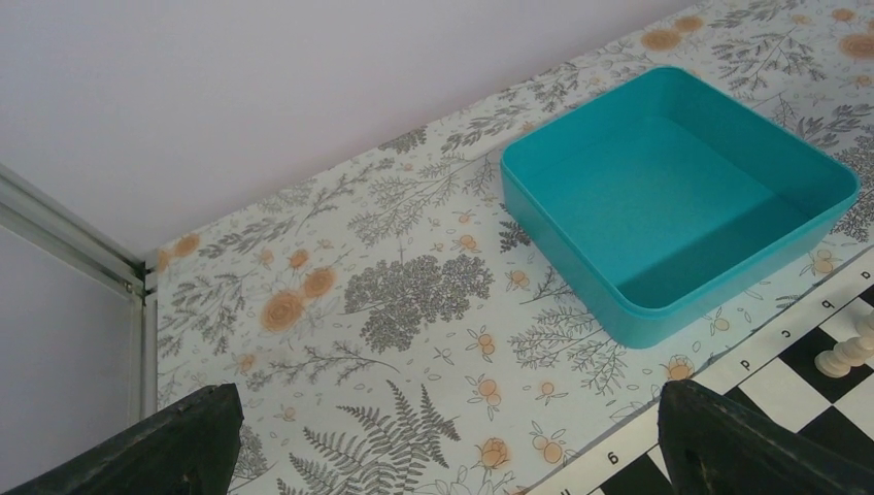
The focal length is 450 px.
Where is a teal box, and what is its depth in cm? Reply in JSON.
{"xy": [672, 198], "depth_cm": 37.7}
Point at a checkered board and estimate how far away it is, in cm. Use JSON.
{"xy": [766, 375], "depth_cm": 28.9}
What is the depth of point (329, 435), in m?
0.330
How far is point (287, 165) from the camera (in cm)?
48.9
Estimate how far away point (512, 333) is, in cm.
34.4
